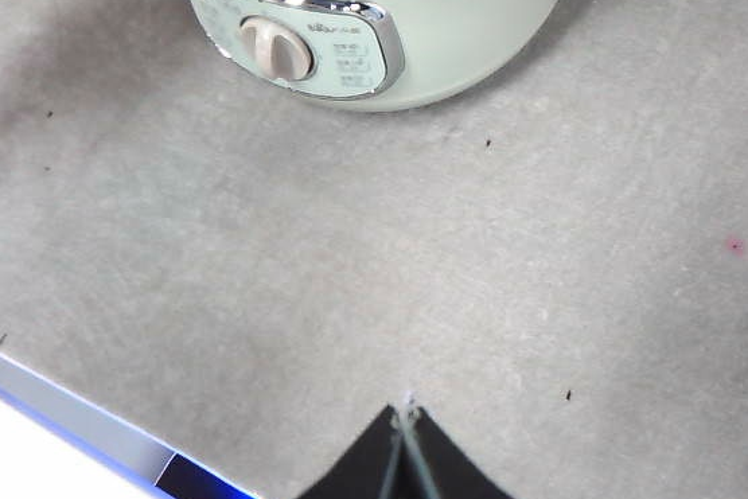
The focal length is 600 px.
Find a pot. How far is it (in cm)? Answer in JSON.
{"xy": [439, 36], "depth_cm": 31.9}
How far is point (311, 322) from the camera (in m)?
0.368
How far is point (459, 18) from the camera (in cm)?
31.5
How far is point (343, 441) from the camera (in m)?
0.349
